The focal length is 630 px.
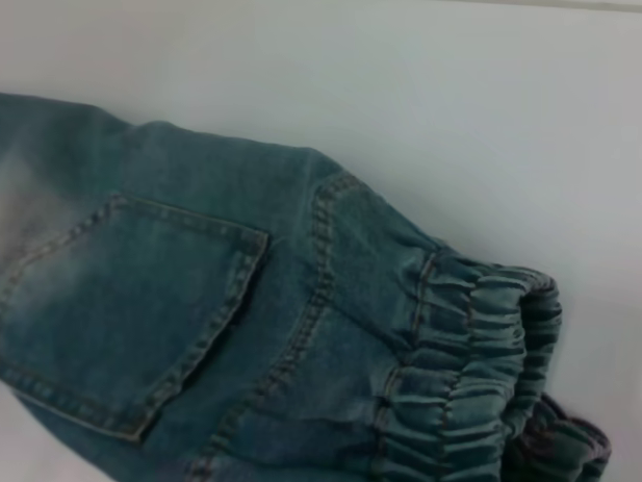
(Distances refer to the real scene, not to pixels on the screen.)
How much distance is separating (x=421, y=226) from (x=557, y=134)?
0.255ft

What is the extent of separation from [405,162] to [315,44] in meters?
0.105

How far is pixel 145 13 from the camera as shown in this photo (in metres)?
0.442

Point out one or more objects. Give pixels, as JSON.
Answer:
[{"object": "waist", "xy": [478, 369]}]

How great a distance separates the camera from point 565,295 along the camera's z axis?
270 millimetres

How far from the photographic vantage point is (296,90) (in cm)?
36.9

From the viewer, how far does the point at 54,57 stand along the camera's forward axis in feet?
1.489

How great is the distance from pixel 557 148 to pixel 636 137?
0.034 meters

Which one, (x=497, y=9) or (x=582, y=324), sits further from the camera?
(x=497, y=9)

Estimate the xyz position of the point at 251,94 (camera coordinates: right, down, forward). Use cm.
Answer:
(-4.2, -8.8, 37.8)

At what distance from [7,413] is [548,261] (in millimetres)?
285

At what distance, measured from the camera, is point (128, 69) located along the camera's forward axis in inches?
16.67

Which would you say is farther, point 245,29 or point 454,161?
point 245,29

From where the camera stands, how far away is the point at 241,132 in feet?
1.208

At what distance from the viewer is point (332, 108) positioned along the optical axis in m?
0.354

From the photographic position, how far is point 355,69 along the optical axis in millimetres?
361

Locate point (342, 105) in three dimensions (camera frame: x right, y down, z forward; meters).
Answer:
(0.012, -0.076, 0.353)

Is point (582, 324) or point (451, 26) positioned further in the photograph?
point (451, 26)
